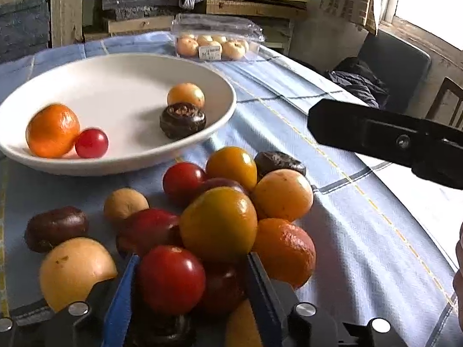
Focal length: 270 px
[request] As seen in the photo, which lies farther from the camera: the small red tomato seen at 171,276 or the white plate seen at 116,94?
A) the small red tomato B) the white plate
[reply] B
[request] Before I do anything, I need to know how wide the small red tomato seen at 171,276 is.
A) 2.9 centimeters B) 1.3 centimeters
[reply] A
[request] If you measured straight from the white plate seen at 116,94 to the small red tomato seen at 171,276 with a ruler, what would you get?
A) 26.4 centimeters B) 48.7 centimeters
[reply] A
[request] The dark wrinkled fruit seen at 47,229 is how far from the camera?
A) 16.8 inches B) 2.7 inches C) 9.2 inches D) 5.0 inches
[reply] D
